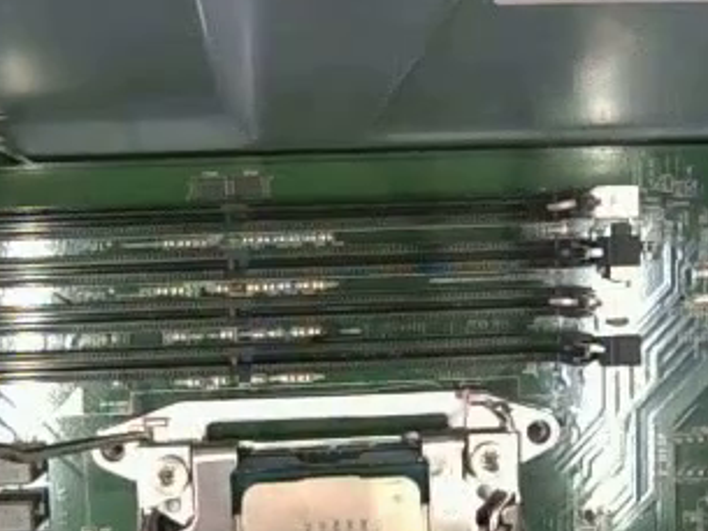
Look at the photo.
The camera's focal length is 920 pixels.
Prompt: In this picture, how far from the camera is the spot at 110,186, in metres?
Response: It's 0.199 m away.

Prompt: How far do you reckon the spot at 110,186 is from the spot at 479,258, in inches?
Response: approx 3.2 in

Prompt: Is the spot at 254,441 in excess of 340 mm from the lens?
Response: no

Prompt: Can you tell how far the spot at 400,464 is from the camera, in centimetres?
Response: The camera is 19.9 cm from the spot at 400,464.

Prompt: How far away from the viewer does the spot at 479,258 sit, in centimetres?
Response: Roughly 20.5 cm from the viewpoint.

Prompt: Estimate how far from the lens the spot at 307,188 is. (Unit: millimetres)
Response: Depth: 202 mm.

